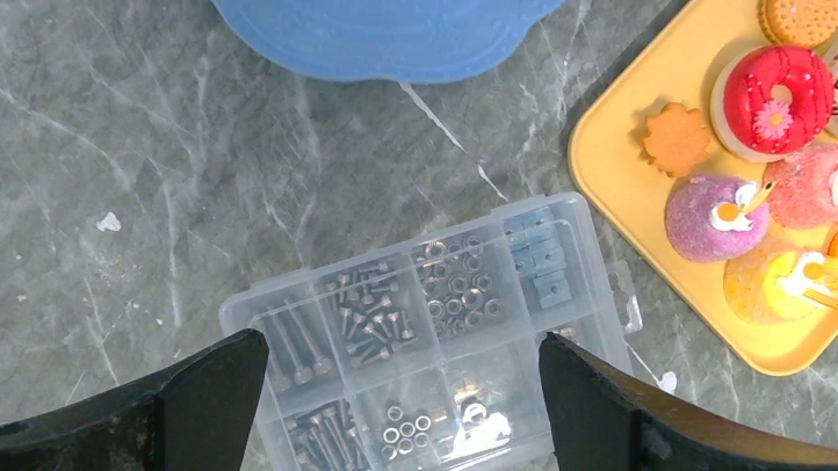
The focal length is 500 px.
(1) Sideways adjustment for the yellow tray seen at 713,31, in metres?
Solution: 0.188 m to the right
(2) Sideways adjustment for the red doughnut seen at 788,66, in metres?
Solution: 0.219 m to the right
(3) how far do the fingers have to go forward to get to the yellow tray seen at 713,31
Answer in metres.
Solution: around 0.240 m
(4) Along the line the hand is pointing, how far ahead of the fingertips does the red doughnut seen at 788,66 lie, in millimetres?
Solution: around 201 mm
